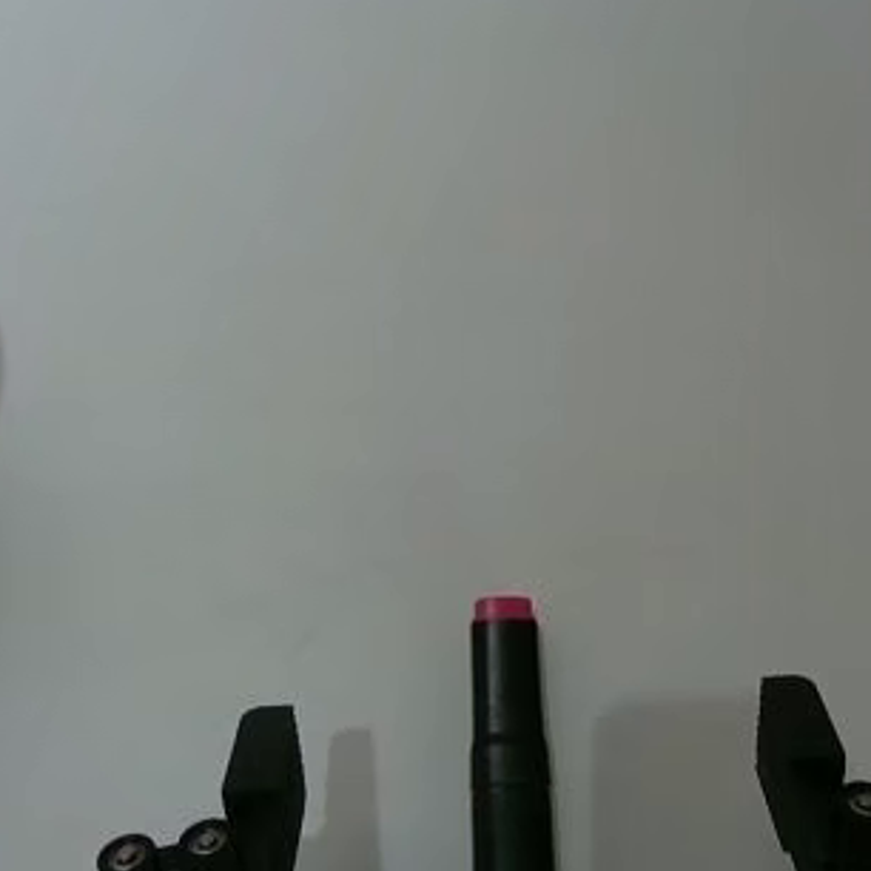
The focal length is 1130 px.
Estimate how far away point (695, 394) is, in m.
0.275
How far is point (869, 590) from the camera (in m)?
0.260
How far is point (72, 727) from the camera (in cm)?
23.4
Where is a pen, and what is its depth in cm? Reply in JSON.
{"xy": [505, 781], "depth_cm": 21.9}
